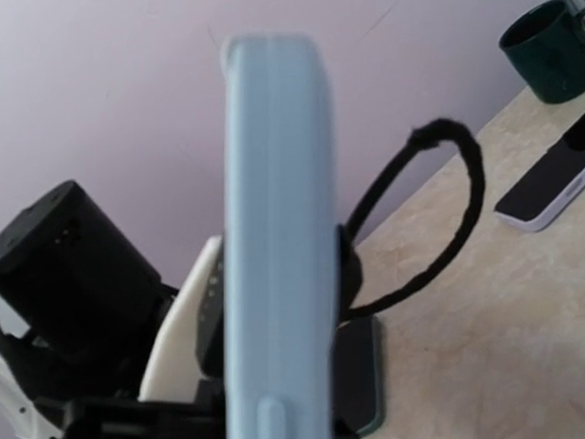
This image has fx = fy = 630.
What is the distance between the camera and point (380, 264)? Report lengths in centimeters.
approx. 67.7 cm
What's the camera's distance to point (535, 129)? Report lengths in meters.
approx. 0.655 m
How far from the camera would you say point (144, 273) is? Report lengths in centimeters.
approx. 26.5 cm
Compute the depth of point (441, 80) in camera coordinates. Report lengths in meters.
approx. 0.780 m
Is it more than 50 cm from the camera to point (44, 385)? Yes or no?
no
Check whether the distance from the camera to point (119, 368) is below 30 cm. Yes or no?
yes
